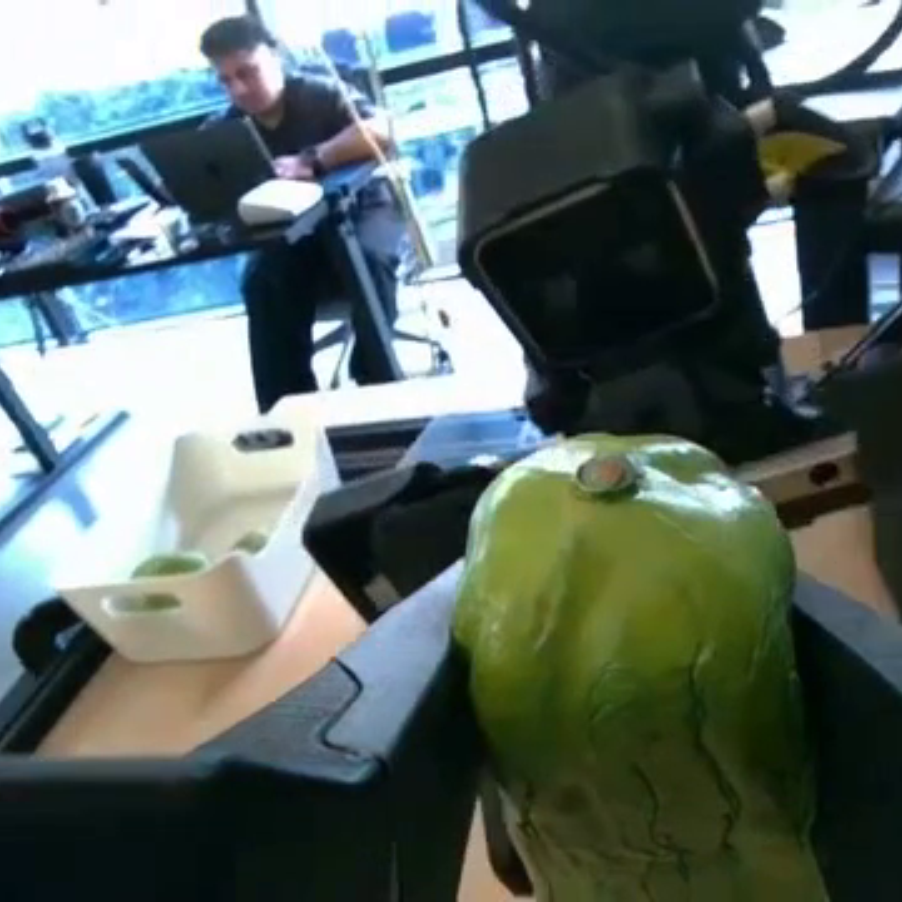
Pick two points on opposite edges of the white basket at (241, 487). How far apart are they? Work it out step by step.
Physical span ≈ 21.9 cm
Edge pixels: (133, 660), (316, 421)
Span in the image = √((316 - 133)² + (660 - 421)²) = 301 px
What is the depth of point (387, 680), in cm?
7.2
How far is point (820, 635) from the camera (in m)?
0.084
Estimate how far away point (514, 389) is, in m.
0.758
